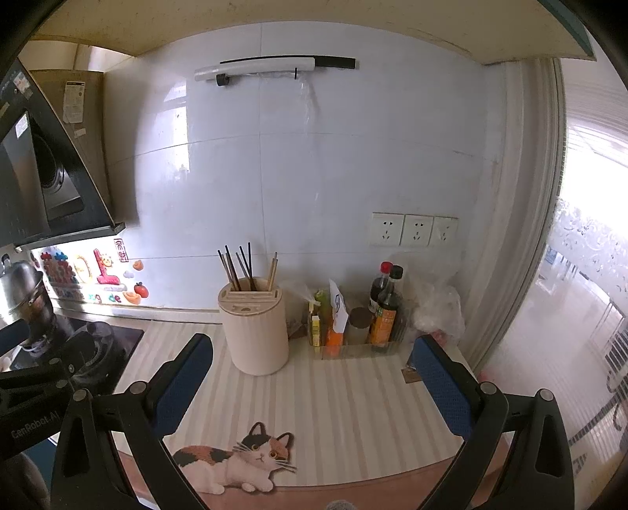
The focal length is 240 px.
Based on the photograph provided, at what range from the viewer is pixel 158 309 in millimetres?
643

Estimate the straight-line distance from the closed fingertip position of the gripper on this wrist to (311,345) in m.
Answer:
0.49

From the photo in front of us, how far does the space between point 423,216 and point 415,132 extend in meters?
0.22

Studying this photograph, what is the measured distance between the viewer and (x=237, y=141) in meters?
0.45

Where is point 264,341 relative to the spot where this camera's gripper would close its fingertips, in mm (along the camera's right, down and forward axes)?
(-110, 119, 354)

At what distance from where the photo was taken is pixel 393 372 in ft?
1.80

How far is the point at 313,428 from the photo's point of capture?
1.384 ft

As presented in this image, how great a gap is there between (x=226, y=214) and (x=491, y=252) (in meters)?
0.71

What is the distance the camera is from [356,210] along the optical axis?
0.55 meters

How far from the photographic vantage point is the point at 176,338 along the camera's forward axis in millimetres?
605

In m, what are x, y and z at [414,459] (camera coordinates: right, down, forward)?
(0.201, 0.389, 0.342)

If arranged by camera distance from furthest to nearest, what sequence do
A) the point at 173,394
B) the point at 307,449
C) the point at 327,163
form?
the point at 327,163 > the point at 307,449 > the point at 173,394

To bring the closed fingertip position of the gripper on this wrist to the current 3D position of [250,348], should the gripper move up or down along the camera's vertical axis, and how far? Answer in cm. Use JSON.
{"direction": "down", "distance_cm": 13.4}

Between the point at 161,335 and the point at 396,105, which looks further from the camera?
the point at 161,335

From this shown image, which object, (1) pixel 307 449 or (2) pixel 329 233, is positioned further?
(2) pixel 329 233

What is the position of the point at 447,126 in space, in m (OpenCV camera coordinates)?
(0.321, -0.348, 0.448)

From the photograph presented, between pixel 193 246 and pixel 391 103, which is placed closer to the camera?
pixel 391 103

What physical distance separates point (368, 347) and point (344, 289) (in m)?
0.17

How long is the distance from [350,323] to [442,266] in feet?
1.11

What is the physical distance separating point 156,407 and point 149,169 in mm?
595

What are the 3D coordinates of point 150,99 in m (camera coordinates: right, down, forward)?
(-0.387, -0.394, 0.352)

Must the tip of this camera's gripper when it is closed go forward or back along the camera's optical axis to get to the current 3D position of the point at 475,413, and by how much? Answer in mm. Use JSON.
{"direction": "back", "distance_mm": 74}

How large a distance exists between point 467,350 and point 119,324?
121.2cm

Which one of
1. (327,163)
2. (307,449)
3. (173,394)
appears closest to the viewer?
(173,394)

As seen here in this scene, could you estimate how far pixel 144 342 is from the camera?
1.855 feet

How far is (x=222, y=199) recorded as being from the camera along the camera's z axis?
20.12 inches

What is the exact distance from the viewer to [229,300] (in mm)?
472
